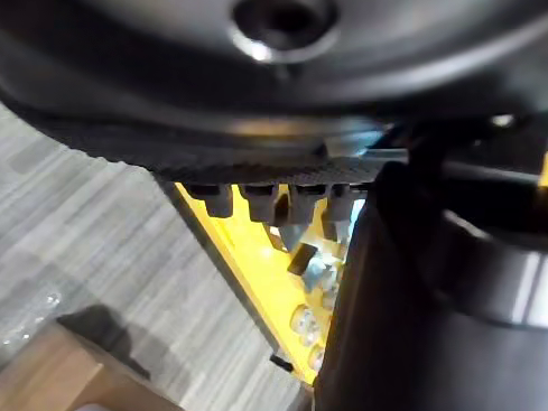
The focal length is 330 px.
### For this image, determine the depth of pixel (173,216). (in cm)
95.9

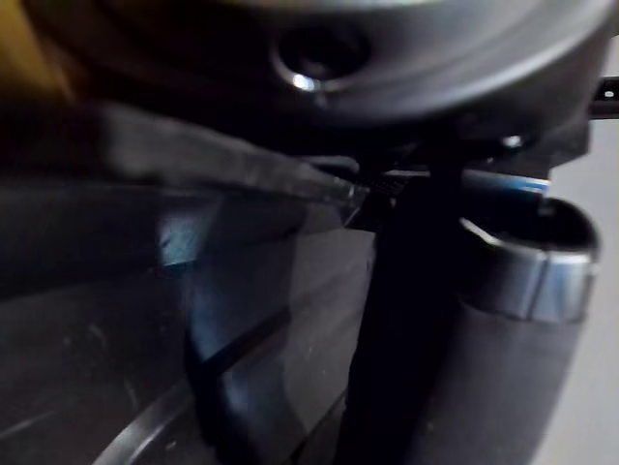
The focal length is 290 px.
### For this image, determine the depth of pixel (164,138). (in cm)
6.0

